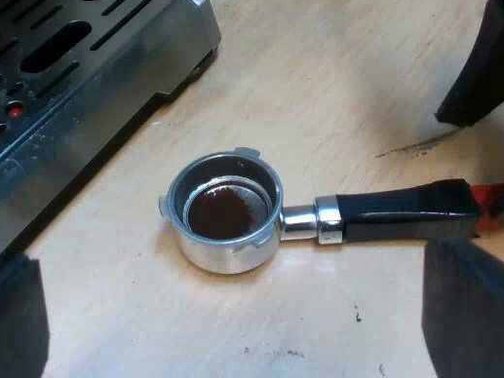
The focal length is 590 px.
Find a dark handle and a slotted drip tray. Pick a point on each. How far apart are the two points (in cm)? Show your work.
Dark handle: pixel (440, 209), depth ≈ 30.6 cm
Slotted drip tray: pixel (16, 94), depth ≈ 33.2 cm
Difference across the image ≈ 23.6 cm
Depth difference = 33.2 - 30.6 = 2.6 cm
Total distance = sqrt(difference across the image^2 + depth difference^2) = sqrt(23.6^2 + 2.6^2) = 23.7 cm
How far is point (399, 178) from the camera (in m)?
0.357
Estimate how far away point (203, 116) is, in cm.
39.9
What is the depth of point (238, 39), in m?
0.456
